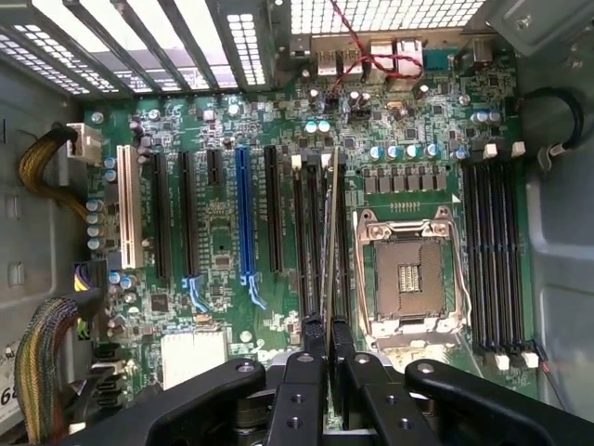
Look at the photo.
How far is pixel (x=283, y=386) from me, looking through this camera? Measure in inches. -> approximately 3.6 in
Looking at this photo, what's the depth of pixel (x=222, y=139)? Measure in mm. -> approximately 266 mm
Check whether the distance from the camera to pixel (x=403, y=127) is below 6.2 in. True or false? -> false
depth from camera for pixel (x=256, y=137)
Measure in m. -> approximately 0.266 m
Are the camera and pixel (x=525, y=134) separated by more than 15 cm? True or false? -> true
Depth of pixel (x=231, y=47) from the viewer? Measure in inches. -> approximately 7.9 in
